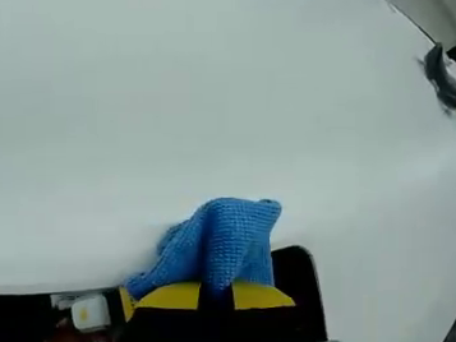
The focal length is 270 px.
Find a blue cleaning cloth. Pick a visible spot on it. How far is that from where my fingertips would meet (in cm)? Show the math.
Where the fingertips would meet: pixel (205, 277), depth ≈ 12.4 cm
Blue cleaning cloth: pixel (220, 245), depth ≈ 10.5 cm
Ahead = object depth - fingertip depth = 10.5 - 12.4 = -1.9 cm
Right of the fingertips ≈ 0.6 cm
Down from the fingertips ≈ -2.2 cm
Distance = √(ahead² + right² + down²) = √((-1.9)² + 0.6² + (-2.2)²) = 3.0 cm
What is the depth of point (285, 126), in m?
0.200
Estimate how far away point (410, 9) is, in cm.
64.0
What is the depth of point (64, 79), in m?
0.144
